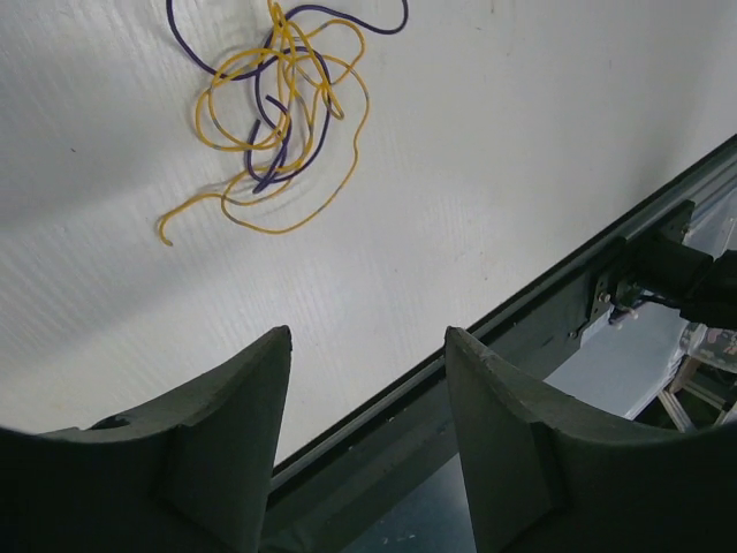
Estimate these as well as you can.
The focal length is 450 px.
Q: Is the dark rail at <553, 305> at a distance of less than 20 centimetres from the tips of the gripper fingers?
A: no
